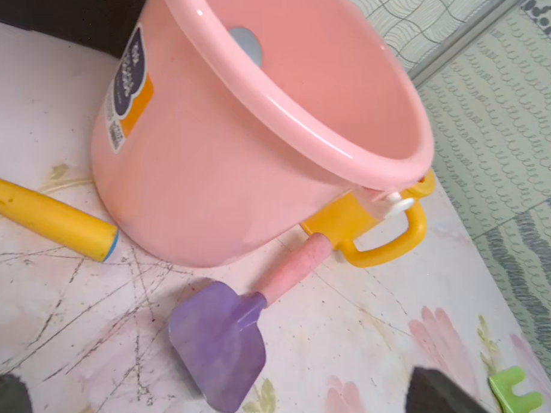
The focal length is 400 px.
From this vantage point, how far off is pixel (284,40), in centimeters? 34.9 cm.
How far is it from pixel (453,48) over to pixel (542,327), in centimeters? 51.7 cm.
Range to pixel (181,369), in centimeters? 28.5 cm.
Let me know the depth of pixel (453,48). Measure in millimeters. 885 mm.
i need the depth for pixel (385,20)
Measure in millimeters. 785 mm.
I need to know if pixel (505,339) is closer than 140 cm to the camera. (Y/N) Y.
